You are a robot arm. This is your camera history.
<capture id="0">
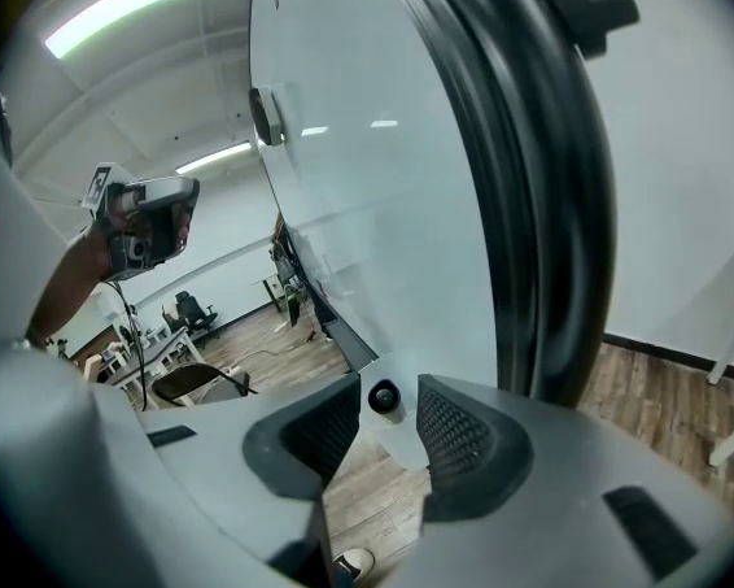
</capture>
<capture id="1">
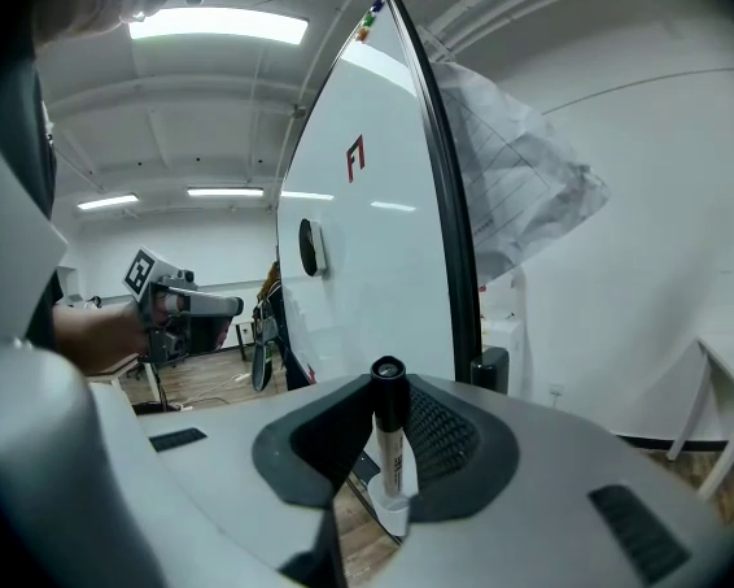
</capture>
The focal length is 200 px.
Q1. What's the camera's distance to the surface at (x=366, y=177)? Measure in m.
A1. 0.23 metres

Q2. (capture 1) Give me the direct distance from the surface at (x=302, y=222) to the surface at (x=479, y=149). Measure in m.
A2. 0.35 metres

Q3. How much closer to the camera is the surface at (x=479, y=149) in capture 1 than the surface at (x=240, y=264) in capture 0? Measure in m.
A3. 3.91 metres

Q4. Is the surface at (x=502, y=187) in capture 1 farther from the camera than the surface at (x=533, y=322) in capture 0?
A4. yes

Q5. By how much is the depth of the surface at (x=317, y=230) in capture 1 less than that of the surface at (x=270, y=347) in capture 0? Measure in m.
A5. 2.25 metres

